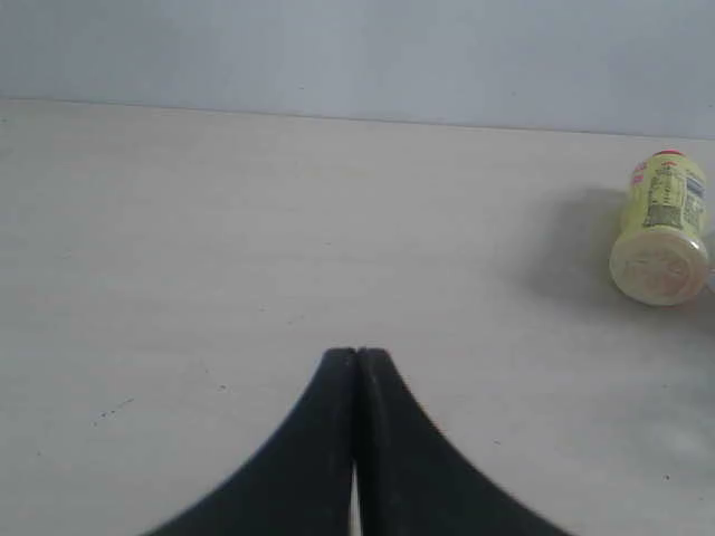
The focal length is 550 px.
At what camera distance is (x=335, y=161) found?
576 millimetres

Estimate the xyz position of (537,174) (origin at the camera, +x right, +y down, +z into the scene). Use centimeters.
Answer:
(19.1, -7.2, 57.8)

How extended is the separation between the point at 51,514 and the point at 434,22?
0.550 m

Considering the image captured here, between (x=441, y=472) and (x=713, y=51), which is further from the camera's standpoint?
(x=713, y=51)

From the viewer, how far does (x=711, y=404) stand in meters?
0.339

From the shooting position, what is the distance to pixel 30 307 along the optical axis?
374 mm

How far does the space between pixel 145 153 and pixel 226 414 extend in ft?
1.125

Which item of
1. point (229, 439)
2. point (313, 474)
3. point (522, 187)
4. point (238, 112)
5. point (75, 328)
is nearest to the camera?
point (313, 474)

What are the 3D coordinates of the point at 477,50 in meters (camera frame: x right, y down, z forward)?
(0.137, -0.217, 0.624)

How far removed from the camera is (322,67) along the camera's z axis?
62.8cm

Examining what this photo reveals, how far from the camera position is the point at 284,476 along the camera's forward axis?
0.231 feet

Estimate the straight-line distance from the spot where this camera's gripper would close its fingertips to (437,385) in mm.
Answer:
232

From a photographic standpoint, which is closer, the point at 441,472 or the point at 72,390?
the point at 441,472

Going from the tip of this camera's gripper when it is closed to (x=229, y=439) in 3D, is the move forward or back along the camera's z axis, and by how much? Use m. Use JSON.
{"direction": "forward", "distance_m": 0.183}

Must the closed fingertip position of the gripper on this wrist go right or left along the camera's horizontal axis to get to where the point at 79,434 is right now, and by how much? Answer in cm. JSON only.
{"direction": "left", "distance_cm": 15.0}

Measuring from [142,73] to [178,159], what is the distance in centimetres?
14.3

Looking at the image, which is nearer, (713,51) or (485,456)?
(485,456)

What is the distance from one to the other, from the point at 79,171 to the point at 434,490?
0.541 m

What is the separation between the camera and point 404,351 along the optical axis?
361 mm

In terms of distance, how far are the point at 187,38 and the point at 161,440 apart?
457 mm

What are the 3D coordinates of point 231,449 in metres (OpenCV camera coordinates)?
(-0.067, 0.111, 0.297)

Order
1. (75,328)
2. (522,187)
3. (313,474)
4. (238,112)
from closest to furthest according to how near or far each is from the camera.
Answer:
(313,474), (75,328), (522,187), (238,112)

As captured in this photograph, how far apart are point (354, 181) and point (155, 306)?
236mm

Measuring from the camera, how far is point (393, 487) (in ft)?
0.224

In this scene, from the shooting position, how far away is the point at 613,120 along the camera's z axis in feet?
2.256

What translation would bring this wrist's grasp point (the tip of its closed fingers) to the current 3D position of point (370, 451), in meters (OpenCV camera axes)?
(0.001, 0.000, -0.034)

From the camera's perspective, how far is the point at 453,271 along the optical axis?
0.433 meters
